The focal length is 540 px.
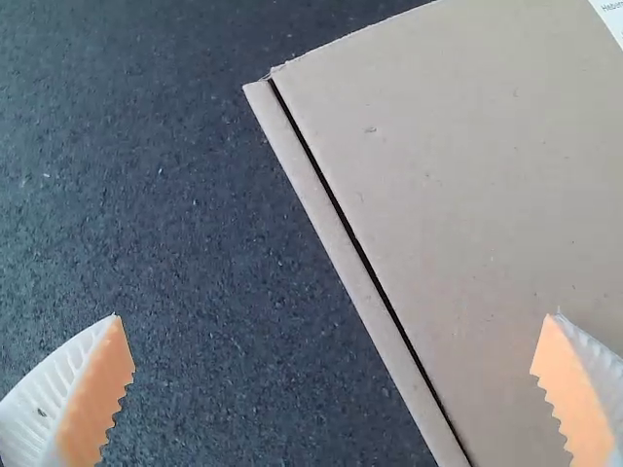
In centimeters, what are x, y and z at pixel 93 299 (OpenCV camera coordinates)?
(-10.4, 2.4, 21.0)

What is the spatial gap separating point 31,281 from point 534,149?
21.6cm

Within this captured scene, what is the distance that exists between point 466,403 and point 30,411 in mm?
94

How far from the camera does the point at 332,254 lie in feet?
0.390

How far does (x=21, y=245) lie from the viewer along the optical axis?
0.709ft

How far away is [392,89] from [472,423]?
80mm

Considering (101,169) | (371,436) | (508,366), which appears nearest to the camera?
(508,366)

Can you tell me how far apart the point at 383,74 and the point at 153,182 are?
0.129 meters

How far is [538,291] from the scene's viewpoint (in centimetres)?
11.5

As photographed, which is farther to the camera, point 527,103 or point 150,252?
point 150,252

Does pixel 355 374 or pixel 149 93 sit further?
pixel 149 93

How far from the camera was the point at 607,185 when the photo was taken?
4.56 inches

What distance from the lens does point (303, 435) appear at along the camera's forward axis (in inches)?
7.74

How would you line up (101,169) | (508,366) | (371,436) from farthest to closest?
(101,169)
(371,436)
(508,366)

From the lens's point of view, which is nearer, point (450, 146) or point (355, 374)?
point (450, 146)

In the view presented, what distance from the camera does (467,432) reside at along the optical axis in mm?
112

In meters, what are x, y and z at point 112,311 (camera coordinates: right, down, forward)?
(-0.094, 0.029, 0.208)

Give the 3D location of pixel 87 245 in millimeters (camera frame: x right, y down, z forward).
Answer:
(-109, 1, 213)

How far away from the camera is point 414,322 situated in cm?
11.5

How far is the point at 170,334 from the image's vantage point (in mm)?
205

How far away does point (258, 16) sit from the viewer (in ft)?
0.736

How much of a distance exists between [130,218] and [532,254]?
16.5cm

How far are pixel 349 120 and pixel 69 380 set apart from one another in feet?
0.282
